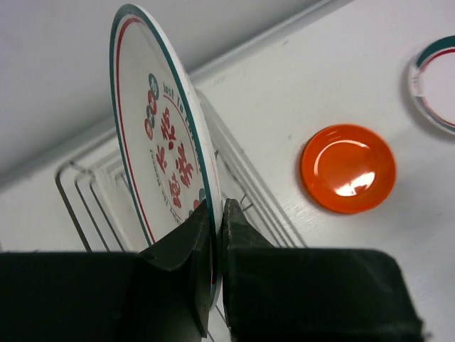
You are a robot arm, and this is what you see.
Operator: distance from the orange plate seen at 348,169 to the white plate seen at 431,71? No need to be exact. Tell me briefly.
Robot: Best guess: 25cm.
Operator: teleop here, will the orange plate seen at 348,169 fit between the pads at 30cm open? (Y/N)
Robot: Y
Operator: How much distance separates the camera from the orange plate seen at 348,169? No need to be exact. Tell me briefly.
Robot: Roughly 47cm.
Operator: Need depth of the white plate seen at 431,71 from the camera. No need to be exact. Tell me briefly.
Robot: Close to 50cm.
